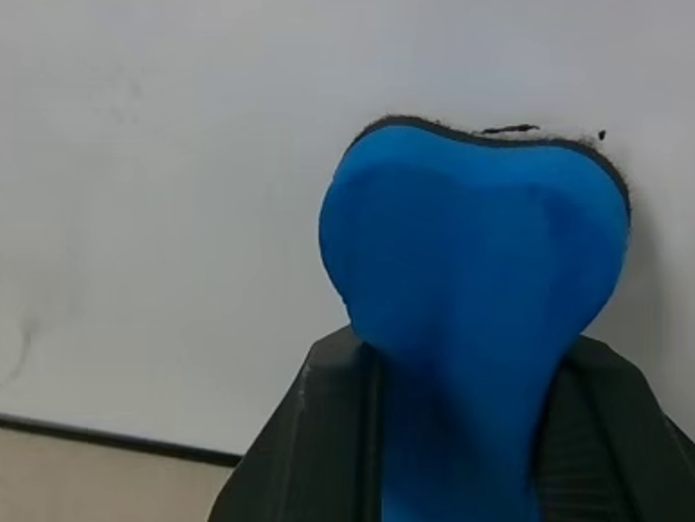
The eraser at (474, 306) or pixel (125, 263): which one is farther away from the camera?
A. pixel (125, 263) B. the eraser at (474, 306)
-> A.
